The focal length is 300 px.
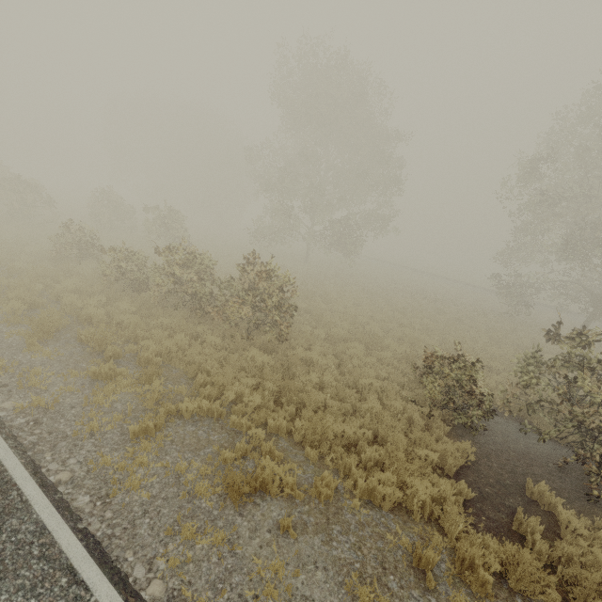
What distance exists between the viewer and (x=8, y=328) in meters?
8.36

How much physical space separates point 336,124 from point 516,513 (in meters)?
27.1

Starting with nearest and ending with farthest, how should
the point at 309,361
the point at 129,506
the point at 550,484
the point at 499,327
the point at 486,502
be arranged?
the point at 129,506 < the point at 486,502 < the point at 550,484 < the point at 309,361 < the point at 499,327

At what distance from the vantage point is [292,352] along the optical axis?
9906mm

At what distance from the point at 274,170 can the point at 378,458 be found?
1070 inches

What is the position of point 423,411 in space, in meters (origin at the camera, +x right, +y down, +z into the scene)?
(3.36, 3.03, 8.24)

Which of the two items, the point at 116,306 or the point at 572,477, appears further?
the point at 116,306

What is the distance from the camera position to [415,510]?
17.8 ft

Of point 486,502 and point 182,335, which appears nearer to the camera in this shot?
point 486,502

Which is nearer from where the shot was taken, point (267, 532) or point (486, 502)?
point (267, 532)

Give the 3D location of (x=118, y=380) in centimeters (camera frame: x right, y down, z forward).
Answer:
(-429, 187, 710)

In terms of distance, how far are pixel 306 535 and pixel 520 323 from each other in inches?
915

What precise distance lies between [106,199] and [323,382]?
25016mm

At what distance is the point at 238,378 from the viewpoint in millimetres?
8000

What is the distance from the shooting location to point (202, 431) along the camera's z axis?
20.4ft

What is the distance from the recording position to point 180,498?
15.5ft

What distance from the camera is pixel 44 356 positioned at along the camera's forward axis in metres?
7.50

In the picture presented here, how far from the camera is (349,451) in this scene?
6.83m

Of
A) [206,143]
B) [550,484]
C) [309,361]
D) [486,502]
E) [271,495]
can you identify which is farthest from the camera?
[206,143]

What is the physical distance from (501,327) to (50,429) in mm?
23922
